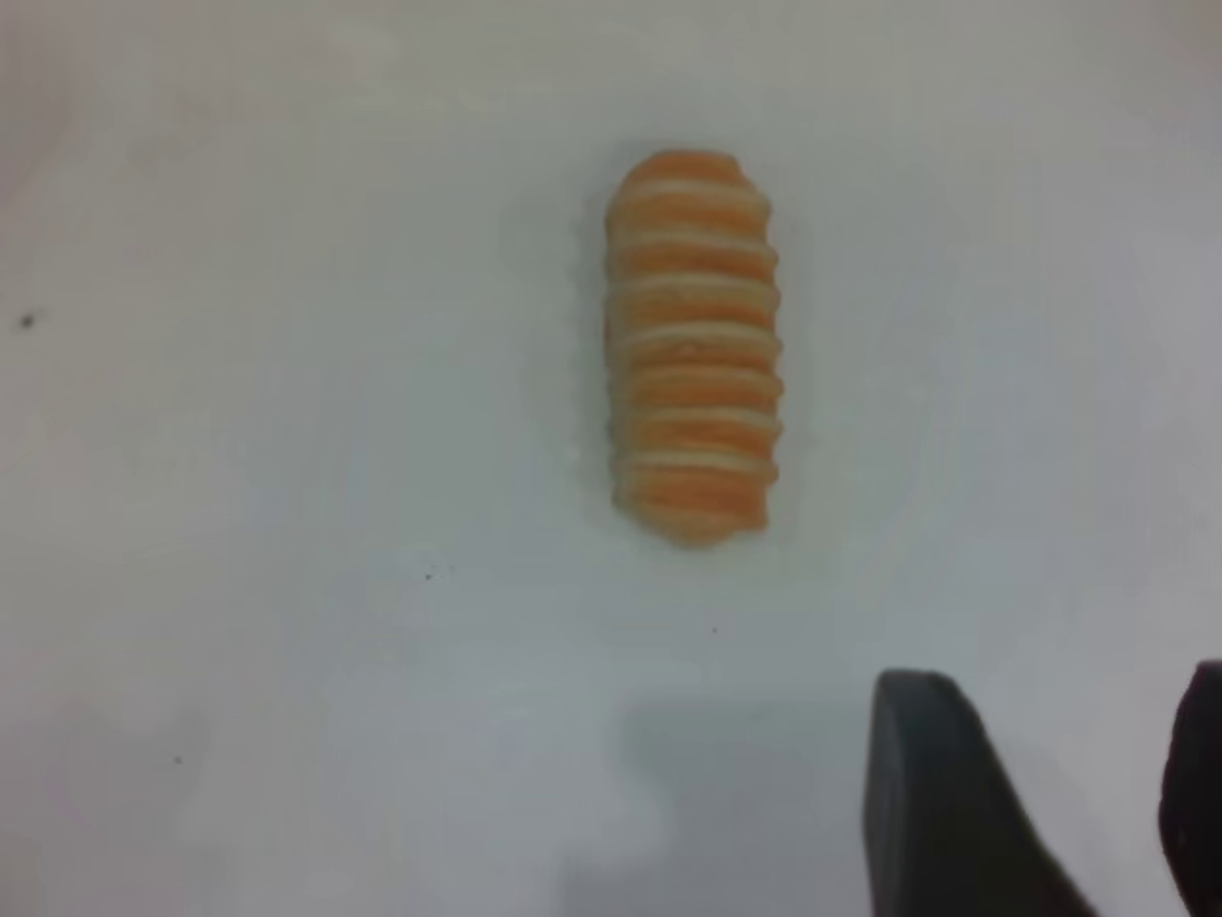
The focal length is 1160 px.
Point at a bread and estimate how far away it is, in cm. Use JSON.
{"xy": [692, 344], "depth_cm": 40.7}
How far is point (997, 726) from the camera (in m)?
0.423
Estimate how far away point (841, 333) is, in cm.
45.6
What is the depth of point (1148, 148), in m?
0.481
